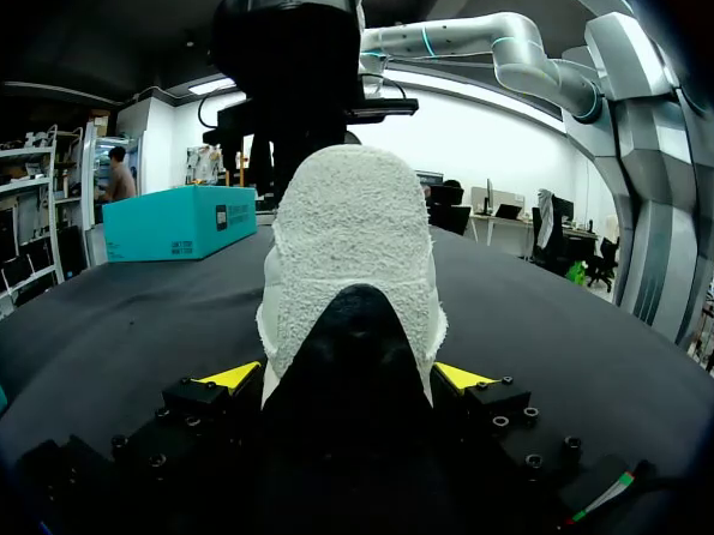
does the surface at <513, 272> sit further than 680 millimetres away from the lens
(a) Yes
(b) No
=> b
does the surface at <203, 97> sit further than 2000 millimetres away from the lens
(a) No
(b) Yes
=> b
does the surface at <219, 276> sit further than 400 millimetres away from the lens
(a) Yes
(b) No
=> b
